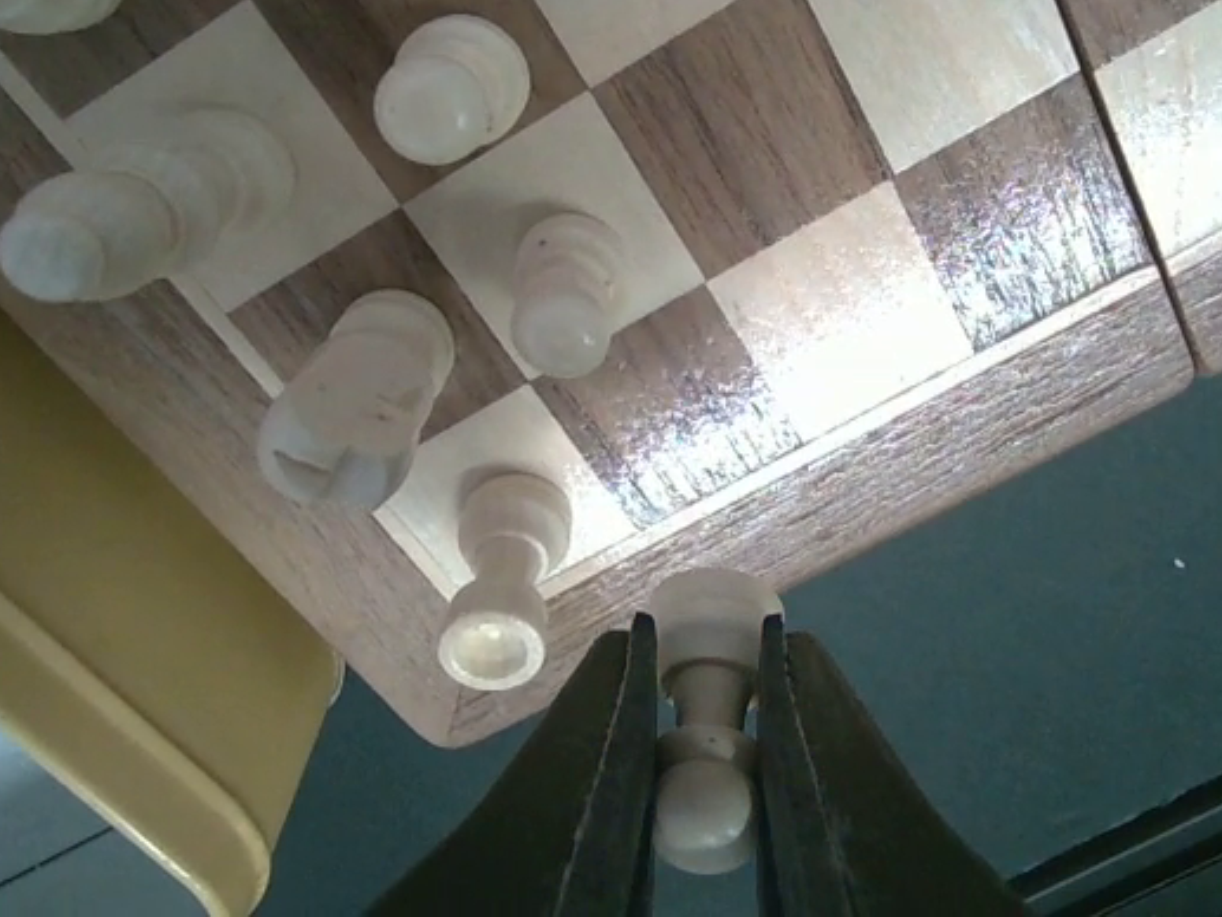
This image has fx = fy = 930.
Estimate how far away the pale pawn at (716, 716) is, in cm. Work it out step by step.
True size ≈ 2.8 cm
Edge pixels: (716, 570), (716, 873)
Size in pixels = 873 − 570 = 303 px
Depth = focal length × true size ÷ size in pixels = 930 × 2.8 ÷ 303 = 8.6 cm
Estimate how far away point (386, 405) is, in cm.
10.6
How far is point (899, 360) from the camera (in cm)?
13.8
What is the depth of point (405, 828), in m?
0.202
